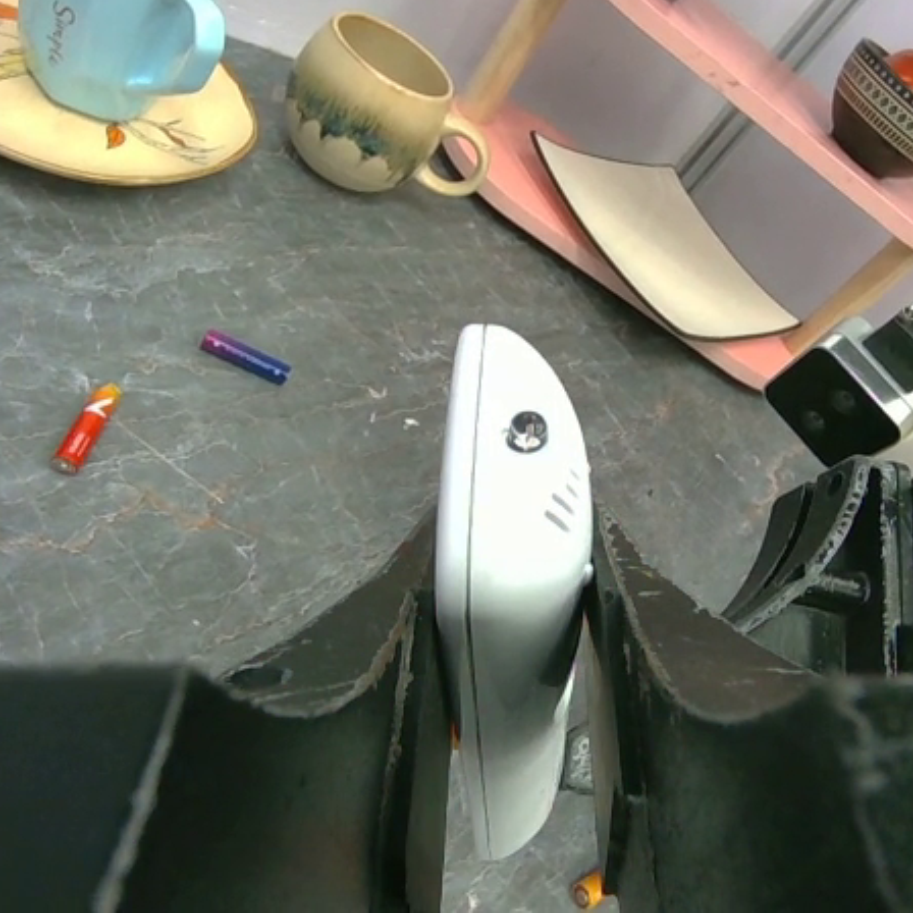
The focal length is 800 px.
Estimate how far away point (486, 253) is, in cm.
59.3
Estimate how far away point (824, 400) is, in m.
0.271
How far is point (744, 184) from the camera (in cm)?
91.8
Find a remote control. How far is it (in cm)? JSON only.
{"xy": [502, 424], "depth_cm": 10.0}
